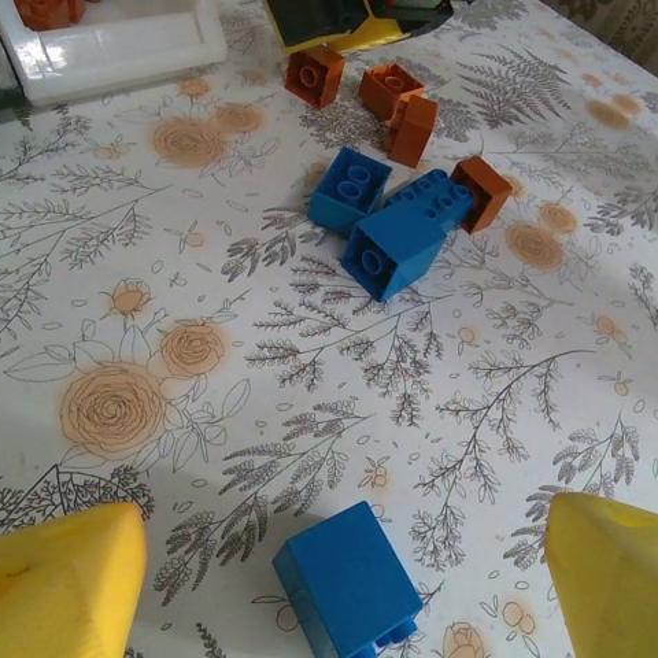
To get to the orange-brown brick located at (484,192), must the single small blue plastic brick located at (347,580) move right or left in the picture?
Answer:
right
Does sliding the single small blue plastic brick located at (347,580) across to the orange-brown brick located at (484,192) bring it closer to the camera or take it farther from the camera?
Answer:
farther
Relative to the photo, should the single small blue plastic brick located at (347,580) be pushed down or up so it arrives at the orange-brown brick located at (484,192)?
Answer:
up
